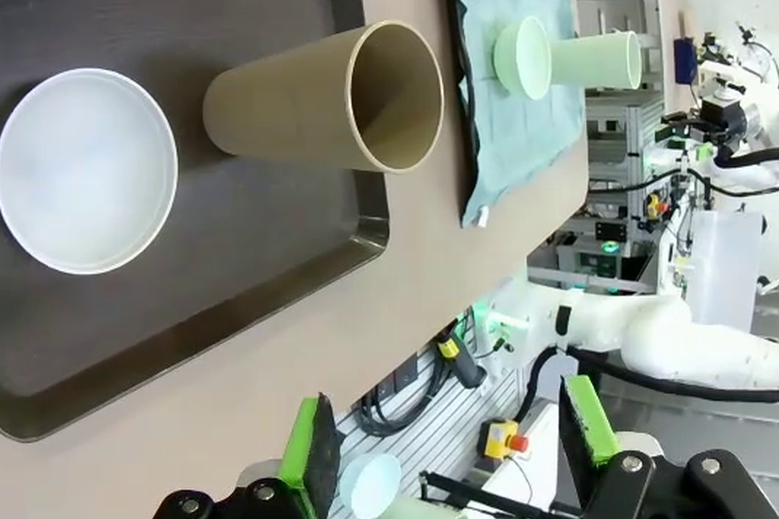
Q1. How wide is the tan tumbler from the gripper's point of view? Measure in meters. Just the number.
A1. 0.076

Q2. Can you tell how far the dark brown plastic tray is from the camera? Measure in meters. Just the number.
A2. 0.457

